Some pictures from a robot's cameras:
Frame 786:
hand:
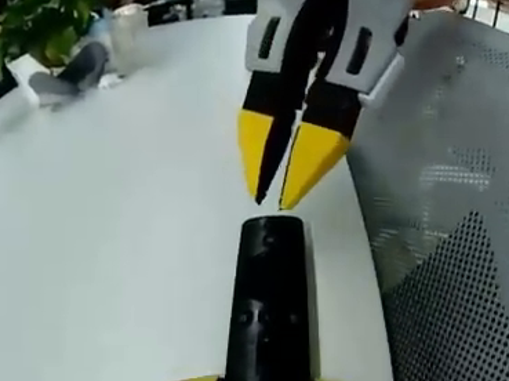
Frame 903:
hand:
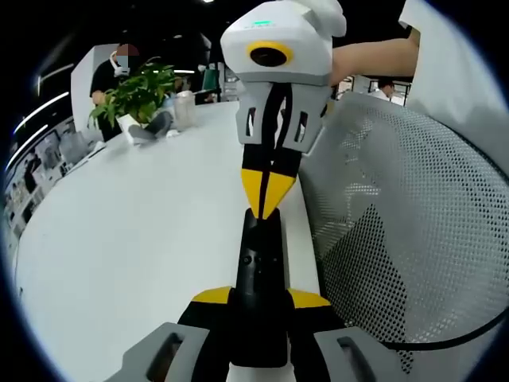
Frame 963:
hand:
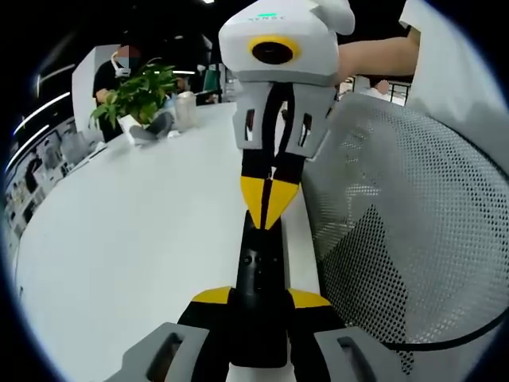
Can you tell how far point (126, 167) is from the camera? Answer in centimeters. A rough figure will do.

32 centimetres

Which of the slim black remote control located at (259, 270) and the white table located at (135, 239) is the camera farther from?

the white table

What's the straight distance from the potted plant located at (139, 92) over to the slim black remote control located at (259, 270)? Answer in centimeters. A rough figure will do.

63 centimetres

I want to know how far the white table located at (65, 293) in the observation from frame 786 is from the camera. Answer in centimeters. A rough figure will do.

16 centimetres

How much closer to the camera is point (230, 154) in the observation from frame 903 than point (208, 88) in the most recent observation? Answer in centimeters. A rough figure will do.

94 centimetres

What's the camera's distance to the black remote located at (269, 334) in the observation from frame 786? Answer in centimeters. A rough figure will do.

11 centimetres

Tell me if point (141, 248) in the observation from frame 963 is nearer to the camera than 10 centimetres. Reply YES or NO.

NO

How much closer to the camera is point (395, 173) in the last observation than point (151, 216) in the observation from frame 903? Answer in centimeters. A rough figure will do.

7 centimetres

